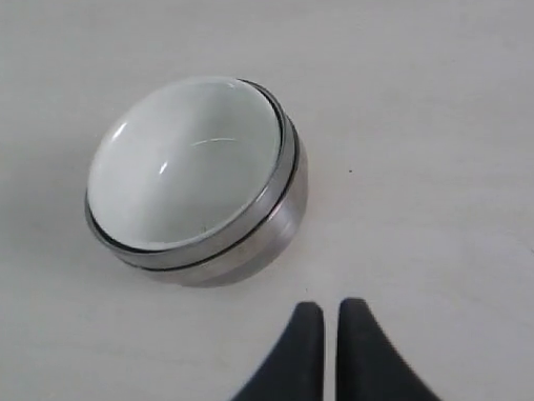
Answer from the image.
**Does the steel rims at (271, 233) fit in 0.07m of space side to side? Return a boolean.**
False

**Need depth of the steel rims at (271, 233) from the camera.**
314mm.

